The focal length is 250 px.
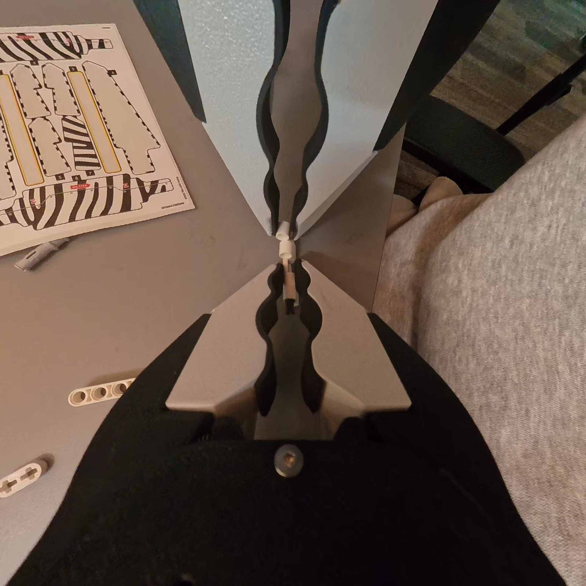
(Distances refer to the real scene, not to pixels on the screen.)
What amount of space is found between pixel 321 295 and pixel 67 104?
0.187 m

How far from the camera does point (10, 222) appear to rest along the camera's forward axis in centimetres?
12.2

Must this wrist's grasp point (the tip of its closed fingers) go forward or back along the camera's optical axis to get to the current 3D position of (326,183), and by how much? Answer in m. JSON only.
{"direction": "back", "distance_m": 0.053}

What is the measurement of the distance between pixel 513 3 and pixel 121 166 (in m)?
3.177

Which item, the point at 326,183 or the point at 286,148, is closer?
the point at 326,183

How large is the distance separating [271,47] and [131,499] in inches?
4.30

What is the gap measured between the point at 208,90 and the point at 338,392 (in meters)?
0.099

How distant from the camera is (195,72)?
0.073 meters

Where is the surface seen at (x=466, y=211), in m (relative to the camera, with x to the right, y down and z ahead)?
(0.161, -0.075, 0.228)

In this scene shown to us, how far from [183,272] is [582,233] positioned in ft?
0.687

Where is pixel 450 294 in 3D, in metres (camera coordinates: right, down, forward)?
(0.091, 0.001, 0.142)

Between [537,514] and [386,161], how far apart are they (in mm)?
217

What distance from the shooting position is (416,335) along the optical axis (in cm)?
16.5

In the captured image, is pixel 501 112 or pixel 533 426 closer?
pixel 533 426

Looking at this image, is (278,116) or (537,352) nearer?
(537,352)

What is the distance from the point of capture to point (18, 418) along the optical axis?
109 millimetres

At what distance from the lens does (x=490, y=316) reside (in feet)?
0.423

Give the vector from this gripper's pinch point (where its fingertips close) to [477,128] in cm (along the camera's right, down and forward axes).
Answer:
(24.1, -20.1, 16.9)

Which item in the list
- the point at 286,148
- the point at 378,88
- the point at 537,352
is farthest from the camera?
the point at 286,148

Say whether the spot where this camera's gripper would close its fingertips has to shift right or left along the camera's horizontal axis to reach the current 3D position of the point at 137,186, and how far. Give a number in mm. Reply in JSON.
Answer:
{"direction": "left", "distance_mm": 90}

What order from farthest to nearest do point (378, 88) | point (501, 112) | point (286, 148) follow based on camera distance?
1. point (501, 112)
2. point (286, 148)
3. point (378, 88)

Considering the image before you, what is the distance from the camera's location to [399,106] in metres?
0.076

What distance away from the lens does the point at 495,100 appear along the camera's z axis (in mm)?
1502

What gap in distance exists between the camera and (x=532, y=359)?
117 mm

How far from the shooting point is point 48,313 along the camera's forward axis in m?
0.120

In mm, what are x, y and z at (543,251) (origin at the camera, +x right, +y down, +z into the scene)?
(131, -22, 129)

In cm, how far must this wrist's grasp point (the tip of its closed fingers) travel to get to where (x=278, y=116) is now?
12.0
